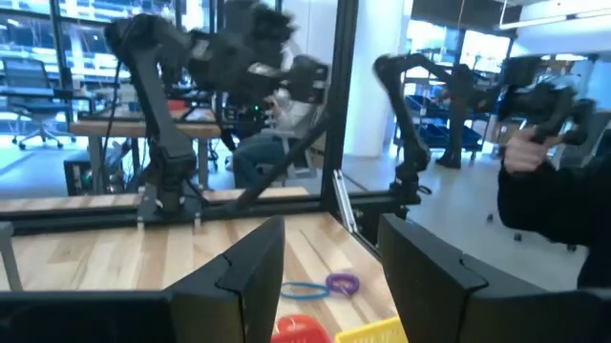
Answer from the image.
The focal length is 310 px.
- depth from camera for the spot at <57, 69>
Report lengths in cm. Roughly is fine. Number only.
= 343
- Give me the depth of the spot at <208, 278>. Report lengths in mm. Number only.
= 62
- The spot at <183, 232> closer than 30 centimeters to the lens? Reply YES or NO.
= NO
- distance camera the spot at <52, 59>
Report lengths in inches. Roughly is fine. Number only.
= 134
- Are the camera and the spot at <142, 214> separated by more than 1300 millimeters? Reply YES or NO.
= NO
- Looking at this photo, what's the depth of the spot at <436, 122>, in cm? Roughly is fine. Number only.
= 422
